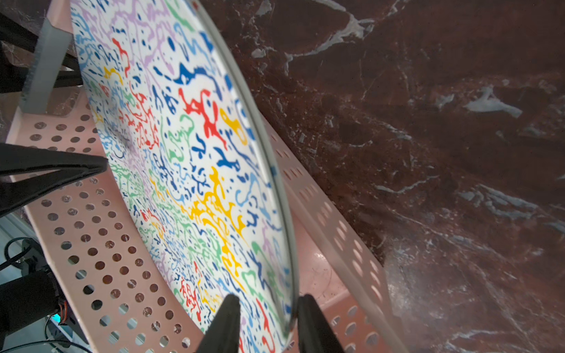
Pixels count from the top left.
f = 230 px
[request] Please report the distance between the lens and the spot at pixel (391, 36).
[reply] Depth: 15.7 cm.
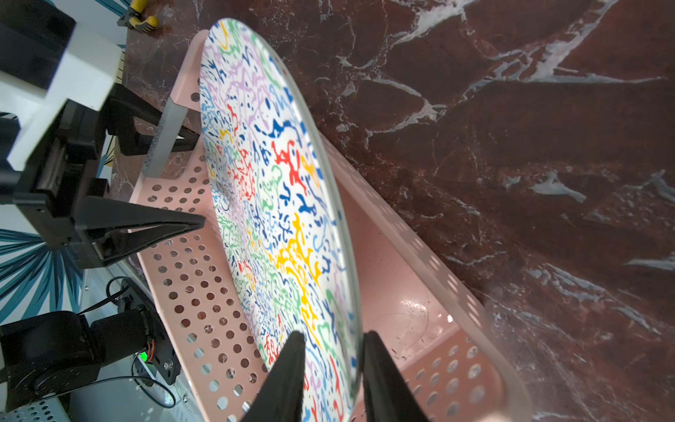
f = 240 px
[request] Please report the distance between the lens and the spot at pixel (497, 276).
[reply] Depth: 16.2 cm.
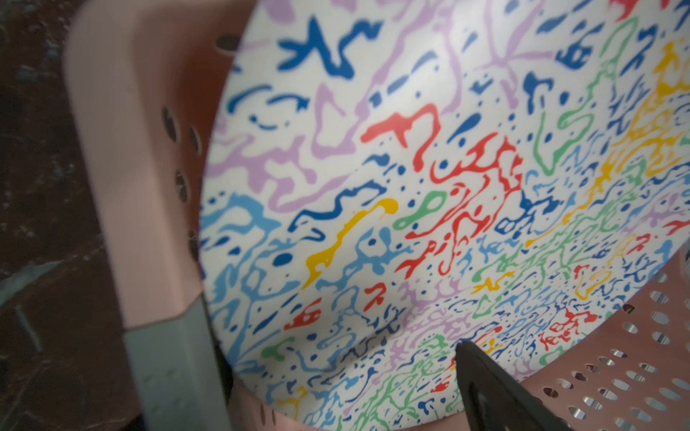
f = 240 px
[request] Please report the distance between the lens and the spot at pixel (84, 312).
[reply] Depth: 11.4 cm.
